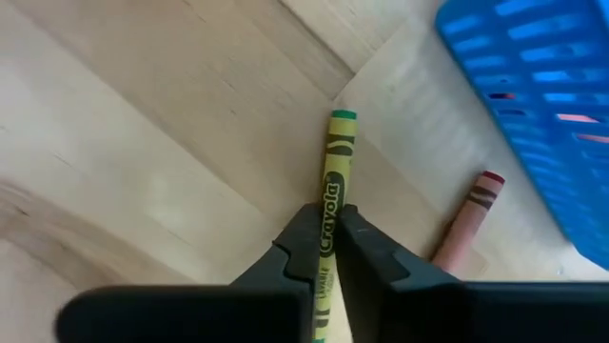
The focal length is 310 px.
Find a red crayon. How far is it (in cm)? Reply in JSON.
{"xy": [485, 191], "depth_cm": 11.8}
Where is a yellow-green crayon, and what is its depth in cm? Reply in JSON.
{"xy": [343, 120], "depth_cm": 10.0}
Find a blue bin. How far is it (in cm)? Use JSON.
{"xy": [527, 46], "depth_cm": 8.0}
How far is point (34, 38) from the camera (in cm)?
8.3
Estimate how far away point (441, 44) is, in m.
0.11
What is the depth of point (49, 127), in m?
0.09
